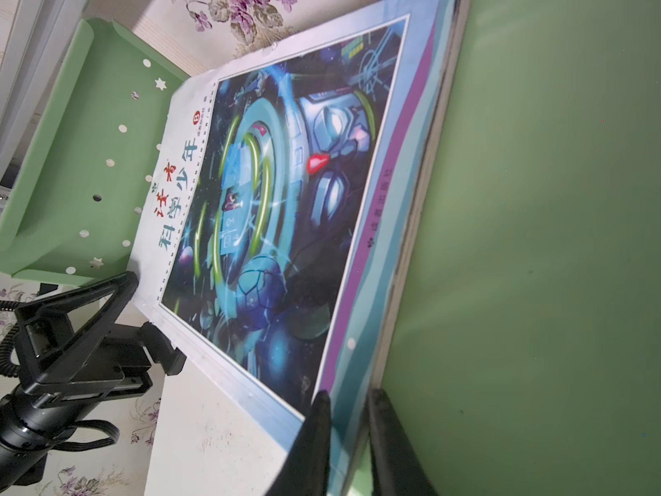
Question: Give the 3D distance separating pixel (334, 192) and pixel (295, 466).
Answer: 9.2 cm

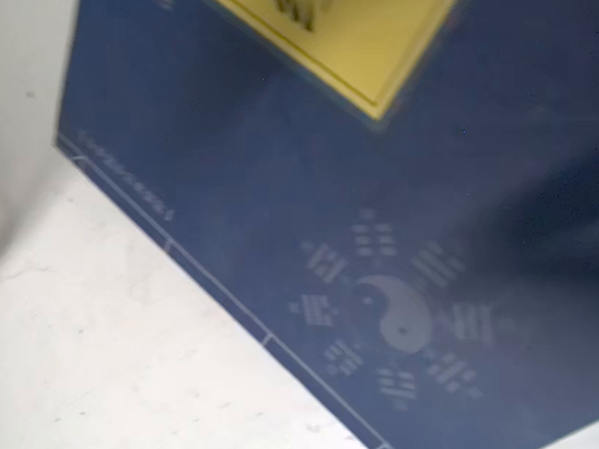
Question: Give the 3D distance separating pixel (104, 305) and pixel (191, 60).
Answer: 12.6 cm

